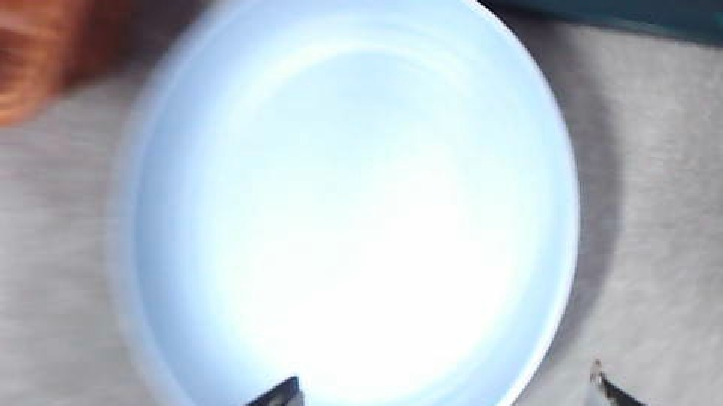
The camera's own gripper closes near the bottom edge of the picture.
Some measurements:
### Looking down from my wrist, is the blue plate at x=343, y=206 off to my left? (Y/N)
Y

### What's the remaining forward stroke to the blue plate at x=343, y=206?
16 centimeters

